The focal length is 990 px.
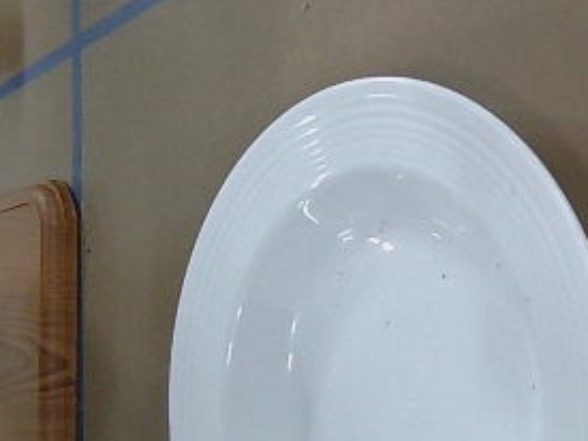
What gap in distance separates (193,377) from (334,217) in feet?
0.315

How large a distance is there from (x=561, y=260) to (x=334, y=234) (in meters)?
0.117

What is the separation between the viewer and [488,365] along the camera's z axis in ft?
1.052

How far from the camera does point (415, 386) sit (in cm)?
34.7

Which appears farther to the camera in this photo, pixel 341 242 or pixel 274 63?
pixel 274 63

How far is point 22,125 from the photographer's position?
64.5 cm

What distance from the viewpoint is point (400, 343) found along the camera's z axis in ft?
1.160

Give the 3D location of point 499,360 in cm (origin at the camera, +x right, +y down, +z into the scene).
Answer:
(6.7, 4.6, 31.7)

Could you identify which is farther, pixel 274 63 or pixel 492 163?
pixel 274 63

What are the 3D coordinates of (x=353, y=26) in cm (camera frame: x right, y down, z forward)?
(2.4, -7.8, 40.0)

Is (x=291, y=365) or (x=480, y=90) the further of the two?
(x=291, y=365)

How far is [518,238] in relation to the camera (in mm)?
284

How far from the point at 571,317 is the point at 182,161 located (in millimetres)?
269

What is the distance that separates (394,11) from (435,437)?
16.3 centimetres

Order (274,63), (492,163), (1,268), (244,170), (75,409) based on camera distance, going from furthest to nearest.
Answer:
(1,268) > (75,409) > (274,63) > (244,170) > (492,163)

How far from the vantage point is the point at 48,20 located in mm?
628

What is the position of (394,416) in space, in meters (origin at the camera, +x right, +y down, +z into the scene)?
(0.036, 0.071, 0.353)

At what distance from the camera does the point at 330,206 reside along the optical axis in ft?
1.196

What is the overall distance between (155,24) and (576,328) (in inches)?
12.84

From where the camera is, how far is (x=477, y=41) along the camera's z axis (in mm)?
346

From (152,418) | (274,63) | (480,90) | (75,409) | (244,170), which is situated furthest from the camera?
(75,409)

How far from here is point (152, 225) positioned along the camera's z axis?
512mm

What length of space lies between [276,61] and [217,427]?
6.29 inches
